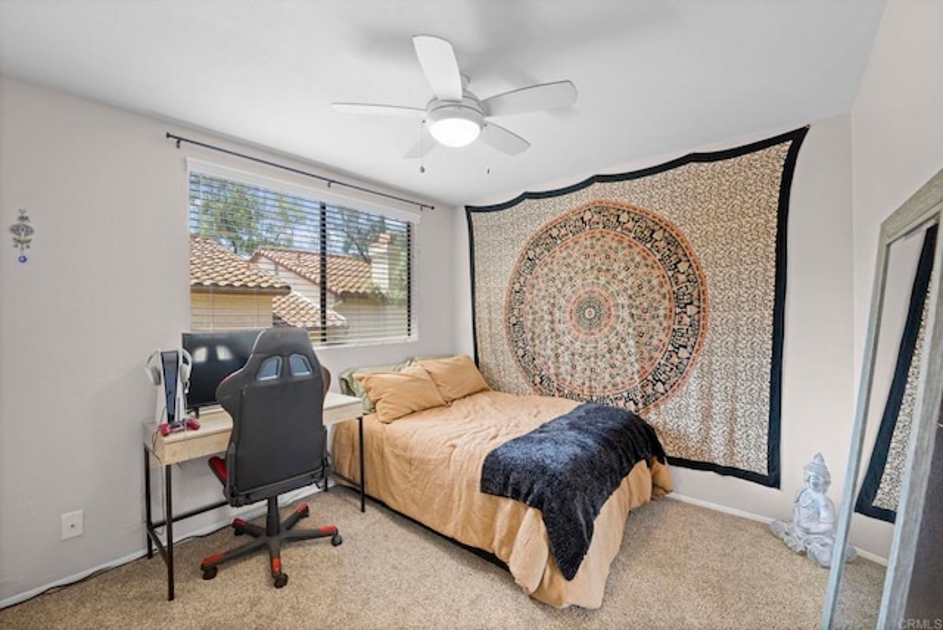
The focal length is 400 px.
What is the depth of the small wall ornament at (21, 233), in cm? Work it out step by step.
Edges: (17, 214), (29, 259)
True span ≈ 21.8 cm
Apparent span = √((29 - 17)² + (259 - 214)²) = 47 px
Distance = focal length × true span / apparent span = 400 × 21.8 / 47 = 185.5 cm
